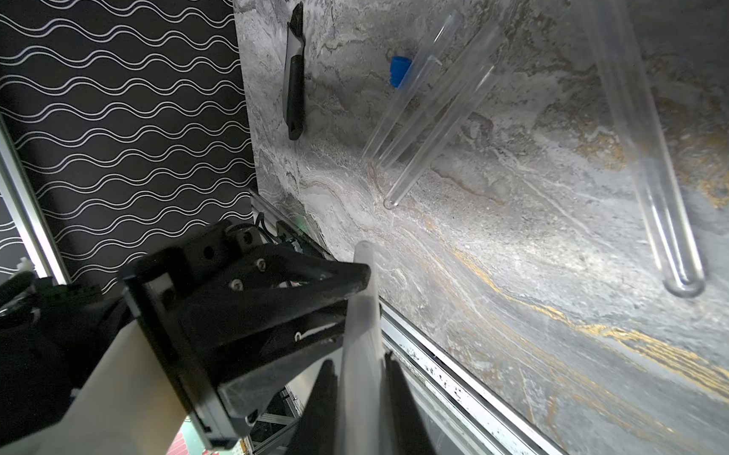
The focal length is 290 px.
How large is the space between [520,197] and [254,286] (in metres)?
0.172

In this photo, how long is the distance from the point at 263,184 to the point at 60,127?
330 mm

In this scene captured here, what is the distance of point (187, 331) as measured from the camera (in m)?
0.130

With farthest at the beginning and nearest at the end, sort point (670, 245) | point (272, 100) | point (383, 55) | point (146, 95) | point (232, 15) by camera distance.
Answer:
point (232, 15)
point (146, 95)
point (272, 100)
point (383, 55)
point (670, 245)

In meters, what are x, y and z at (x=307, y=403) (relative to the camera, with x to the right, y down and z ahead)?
(-0.015, 0.042, 0.076)

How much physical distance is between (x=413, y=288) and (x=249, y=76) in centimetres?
50.6

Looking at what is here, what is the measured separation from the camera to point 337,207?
385 millimetres

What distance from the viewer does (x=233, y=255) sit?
0.166 meters

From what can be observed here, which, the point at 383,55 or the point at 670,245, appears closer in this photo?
the point at 670,245

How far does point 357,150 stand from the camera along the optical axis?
1.050 ft

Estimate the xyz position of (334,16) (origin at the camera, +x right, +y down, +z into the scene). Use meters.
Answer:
(-0.032, -0.211, 0.297)

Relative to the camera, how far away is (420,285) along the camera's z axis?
287 millimetres

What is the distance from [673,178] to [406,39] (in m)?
0.194

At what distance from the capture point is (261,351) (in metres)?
0.143

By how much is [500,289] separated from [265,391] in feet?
0.559

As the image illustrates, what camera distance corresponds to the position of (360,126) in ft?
1.001

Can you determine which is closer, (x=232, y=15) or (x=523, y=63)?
(x=523, y=63)

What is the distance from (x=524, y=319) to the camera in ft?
0.671

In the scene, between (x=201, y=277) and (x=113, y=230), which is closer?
(x=201, y=277)

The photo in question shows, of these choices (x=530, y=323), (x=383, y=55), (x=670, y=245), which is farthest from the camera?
(x=383, y=55)

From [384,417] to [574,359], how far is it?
0.175m

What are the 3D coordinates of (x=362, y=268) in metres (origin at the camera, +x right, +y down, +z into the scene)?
(-0.001, 0.018, 0.139)

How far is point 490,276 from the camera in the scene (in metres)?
0.218
